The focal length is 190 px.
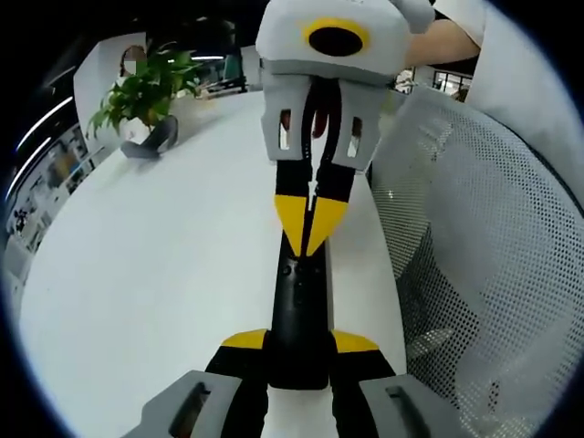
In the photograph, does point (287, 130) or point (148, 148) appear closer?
point (287, 130)

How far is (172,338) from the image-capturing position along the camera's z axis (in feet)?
0.377

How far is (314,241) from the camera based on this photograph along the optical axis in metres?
0.143

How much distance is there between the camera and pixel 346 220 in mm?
199

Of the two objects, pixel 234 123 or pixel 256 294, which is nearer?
pixel 256 294

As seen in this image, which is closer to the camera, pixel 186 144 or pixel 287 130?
pixel 287 130

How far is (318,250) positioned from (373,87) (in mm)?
133

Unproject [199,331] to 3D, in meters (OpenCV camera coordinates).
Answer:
(-0.081, 0.075, 0.122)

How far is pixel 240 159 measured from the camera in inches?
11.71

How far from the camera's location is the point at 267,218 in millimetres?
202

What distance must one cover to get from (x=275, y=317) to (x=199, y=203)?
0.580ft

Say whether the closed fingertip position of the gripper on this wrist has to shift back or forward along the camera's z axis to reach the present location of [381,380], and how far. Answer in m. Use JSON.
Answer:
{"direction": "back", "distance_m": 0.069}

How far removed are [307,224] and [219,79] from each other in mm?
1687

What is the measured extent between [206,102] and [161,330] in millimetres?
674

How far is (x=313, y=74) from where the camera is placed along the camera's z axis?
89 millimetres

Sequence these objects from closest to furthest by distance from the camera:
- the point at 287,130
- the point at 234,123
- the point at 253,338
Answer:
1. the point at 253,338
2. the point at 287,130
3. the point at 234,123

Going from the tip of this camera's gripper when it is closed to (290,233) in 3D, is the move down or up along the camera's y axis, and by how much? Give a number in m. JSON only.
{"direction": "up", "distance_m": 0.052}

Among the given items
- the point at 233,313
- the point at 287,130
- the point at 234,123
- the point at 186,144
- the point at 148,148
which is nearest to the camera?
the point at 287,130

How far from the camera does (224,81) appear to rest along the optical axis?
1.046 meters

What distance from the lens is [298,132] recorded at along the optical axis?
0.111 metres

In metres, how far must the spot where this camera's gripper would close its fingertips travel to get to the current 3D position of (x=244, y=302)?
0.046

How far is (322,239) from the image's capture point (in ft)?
0.467

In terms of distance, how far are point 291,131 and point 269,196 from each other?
0.121 meters

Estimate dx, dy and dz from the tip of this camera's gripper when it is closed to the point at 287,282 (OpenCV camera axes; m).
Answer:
(-0.008, -0.015, 0.020)

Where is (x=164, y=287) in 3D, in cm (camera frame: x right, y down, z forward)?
(-13.1, 5.0, 14.4)

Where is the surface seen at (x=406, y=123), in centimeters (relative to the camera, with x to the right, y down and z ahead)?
(14.4, -15.5, 20.5)

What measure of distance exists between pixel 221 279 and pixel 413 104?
0.315 m
